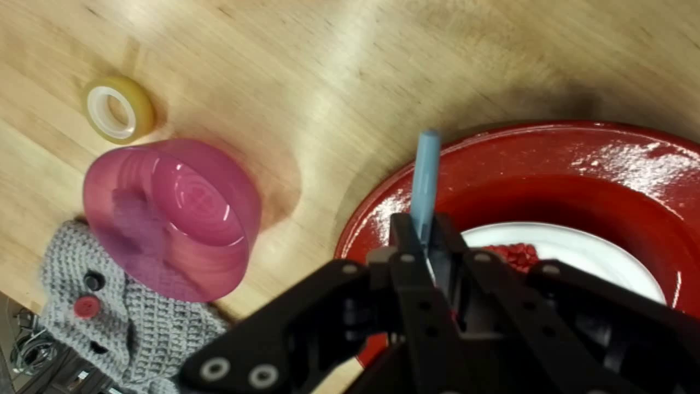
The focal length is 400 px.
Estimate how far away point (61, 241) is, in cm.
33.2
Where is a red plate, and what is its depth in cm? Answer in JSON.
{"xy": [547, 156], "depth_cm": 20.2}
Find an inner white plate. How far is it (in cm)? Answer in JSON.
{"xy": [590, 260], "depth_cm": 22.9}
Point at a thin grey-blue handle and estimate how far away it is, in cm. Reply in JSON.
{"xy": [425, 175], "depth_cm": 15.1}
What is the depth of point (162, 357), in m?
0.354
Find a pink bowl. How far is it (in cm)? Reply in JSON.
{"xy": [235, 181], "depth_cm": 25.9}
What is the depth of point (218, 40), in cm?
23.8
